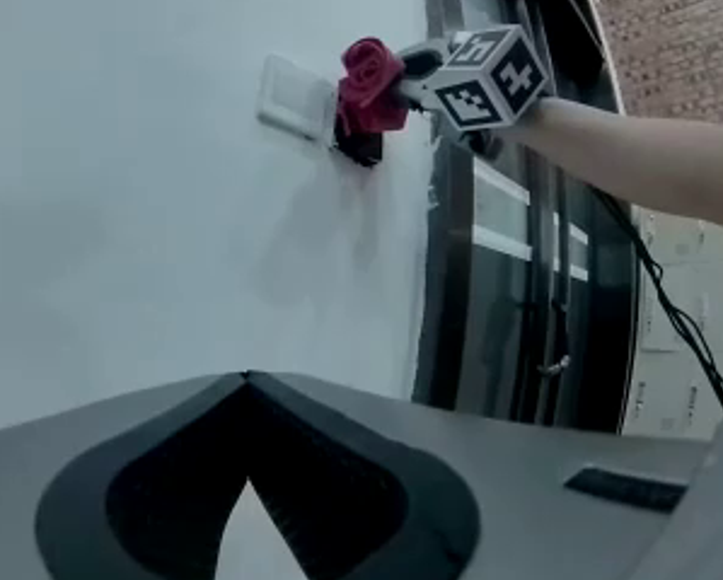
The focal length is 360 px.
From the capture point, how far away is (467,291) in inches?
22.20

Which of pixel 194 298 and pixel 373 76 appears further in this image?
pixel 373 76

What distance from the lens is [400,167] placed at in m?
0.499

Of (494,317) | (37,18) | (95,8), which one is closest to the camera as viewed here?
(37,18)

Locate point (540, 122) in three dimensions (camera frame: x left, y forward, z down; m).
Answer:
(-0.184, 0.333, -0.151)

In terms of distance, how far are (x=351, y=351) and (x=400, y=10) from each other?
1.738 feet

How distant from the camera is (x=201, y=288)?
315 mm

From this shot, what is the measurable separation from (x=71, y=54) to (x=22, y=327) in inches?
9.34

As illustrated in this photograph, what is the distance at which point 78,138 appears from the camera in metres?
0.218

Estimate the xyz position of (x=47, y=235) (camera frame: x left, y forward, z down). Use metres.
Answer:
(0.239, 0.215, -0.027)

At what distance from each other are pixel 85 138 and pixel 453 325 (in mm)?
504

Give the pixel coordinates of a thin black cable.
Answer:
[687,317]

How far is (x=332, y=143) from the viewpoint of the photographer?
0.404 meters

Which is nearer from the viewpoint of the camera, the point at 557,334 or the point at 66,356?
the point at 66,356

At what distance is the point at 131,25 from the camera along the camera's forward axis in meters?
0.227

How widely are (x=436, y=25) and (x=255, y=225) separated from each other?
0.498 m

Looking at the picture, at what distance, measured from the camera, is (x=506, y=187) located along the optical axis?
115.5 centimetres

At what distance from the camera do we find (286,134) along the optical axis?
0.363m
